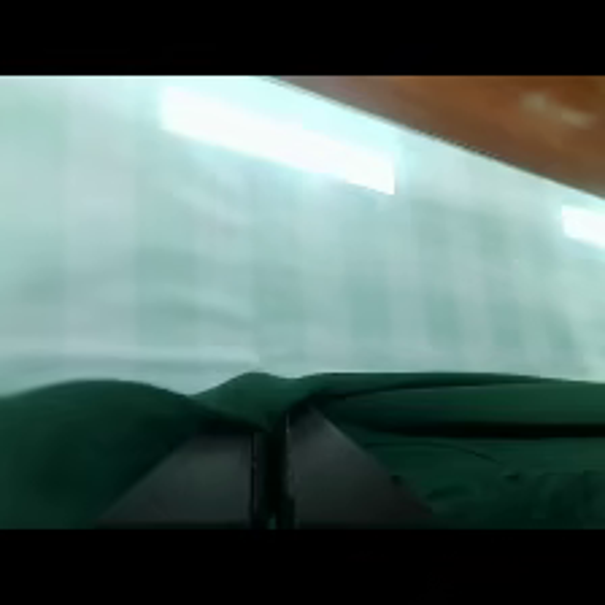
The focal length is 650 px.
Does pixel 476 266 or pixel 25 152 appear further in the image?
pixel 476 266

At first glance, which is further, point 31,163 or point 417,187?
point 417,187

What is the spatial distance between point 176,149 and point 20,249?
11.7 centimetres

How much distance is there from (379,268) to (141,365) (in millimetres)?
195

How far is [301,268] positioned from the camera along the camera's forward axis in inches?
16.84

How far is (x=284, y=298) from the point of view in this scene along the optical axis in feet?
1.358

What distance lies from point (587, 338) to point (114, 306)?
1.419 feet

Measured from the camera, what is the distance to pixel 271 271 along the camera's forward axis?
41.4cm

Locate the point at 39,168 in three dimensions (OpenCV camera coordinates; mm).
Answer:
(-130, -77, 346)

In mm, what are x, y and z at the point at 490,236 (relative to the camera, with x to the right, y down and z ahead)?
(175, -64, 544)

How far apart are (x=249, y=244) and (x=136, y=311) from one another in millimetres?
91

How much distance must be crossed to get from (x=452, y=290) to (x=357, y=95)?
16.6 centimetres

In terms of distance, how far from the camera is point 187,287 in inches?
14.93

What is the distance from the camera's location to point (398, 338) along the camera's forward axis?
457mm

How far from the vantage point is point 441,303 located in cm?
49.2

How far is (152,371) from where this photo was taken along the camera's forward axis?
35.4cm

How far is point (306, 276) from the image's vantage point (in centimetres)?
42.9

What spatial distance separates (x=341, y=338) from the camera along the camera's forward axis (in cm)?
42.9

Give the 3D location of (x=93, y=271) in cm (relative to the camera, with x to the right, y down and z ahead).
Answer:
(-10.2, -2.3, 35.1)

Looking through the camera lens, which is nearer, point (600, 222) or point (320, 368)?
point (320, 368)

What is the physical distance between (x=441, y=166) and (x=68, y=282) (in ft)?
1.065
